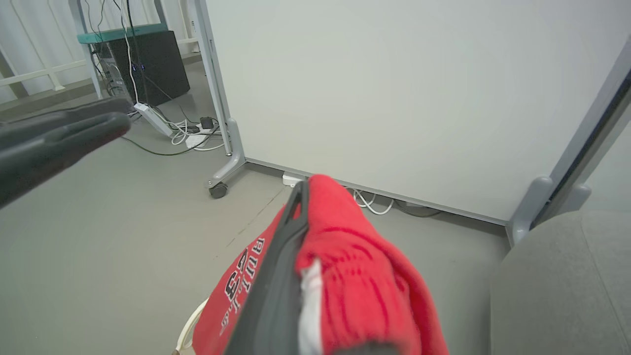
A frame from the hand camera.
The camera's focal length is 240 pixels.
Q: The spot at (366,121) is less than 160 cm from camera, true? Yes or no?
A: yes
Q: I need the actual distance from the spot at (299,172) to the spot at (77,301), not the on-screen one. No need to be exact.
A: 72 cm
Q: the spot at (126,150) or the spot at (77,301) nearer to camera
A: the spot at (77,301)
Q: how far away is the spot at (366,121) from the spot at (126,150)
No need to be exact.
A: 124 cm
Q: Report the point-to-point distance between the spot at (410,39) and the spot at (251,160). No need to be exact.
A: 69 cm
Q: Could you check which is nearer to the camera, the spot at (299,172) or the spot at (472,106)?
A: the spot at (472,106)
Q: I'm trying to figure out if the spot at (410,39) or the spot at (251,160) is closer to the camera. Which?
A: the spot at (410,39)
